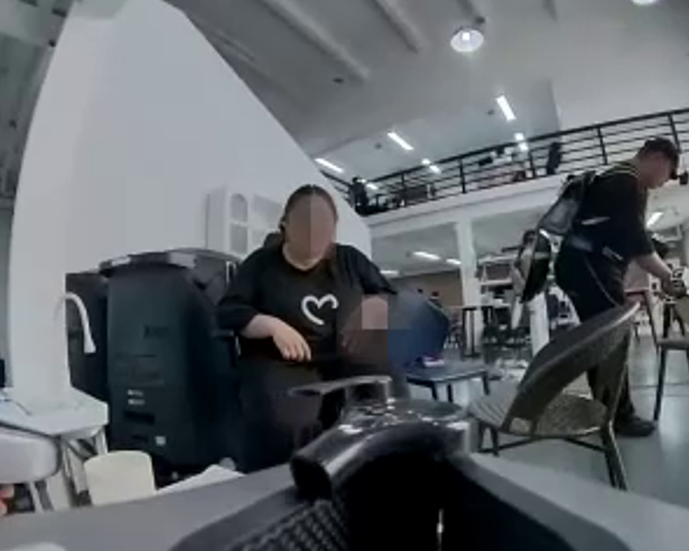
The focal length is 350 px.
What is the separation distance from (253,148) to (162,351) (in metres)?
2.683

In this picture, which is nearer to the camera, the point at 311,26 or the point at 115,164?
the point at 115,164

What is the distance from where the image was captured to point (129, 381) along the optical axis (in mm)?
1434

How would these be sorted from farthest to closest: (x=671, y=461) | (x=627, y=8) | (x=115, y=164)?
(x=627, y=8) → (x=115, y=164) → (x=671, y=461)

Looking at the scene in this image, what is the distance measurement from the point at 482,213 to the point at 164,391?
216.53 inches

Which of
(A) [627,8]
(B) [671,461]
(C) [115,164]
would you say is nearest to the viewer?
(B) [671,461]

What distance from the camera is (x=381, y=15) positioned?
5569 mm

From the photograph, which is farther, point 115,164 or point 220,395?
point 115,164

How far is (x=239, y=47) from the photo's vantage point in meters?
5.816

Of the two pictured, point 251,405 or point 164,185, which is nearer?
point 251,405

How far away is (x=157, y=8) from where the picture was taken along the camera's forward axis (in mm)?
2675

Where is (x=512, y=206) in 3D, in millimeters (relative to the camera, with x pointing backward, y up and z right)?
(-5388, 1181, 2770)

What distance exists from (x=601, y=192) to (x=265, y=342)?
1569mm

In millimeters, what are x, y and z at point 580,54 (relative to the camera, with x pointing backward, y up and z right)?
(-4545, 3820, 3803)

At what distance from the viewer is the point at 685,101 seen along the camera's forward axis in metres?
3.641

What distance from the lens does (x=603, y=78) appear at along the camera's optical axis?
4401 millimetres

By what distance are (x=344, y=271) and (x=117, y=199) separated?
200.6 centimetres

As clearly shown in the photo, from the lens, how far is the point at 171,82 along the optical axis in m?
2.805

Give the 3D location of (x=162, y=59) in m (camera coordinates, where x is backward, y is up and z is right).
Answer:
(-2.724, 1.837, -1.632)

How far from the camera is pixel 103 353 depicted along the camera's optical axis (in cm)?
165.1

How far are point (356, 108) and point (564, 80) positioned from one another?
4142mm

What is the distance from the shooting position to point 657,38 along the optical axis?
12.131 ft

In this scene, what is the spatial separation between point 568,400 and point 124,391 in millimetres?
1732
